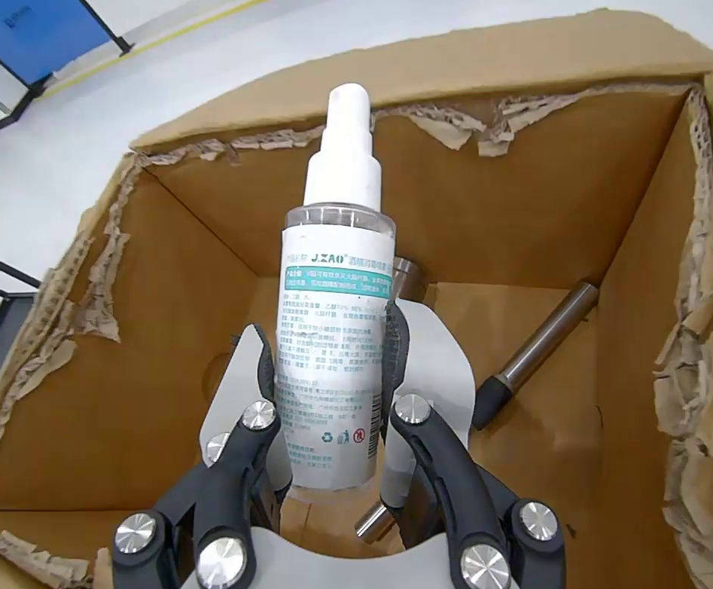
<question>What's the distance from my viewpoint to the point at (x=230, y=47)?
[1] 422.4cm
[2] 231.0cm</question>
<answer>2</answer>
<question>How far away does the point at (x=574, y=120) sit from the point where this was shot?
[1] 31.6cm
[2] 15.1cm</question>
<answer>2</answer>
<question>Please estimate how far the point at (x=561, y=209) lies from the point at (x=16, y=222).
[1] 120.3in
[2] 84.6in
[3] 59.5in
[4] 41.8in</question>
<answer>1</answer>
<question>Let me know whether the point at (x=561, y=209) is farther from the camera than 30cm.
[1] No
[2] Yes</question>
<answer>1</answer>
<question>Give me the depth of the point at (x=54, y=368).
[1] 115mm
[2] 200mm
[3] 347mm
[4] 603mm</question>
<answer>2</answer>
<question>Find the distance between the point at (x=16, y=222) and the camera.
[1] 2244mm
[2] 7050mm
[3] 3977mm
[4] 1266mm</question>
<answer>1</answer>
